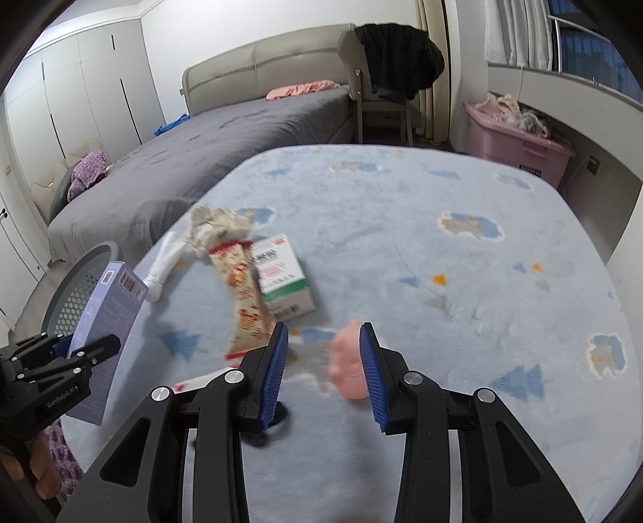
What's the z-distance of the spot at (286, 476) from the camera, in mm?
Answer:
119
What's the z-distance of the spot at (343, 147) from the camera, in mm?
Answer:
482
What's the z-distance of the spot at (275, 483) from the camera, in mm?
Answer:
116
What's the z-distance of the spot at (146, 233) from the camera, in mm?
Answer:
389
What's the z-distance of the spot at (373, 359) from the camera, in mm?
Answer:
86
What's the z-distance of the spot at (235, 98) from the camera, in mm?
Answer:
1867
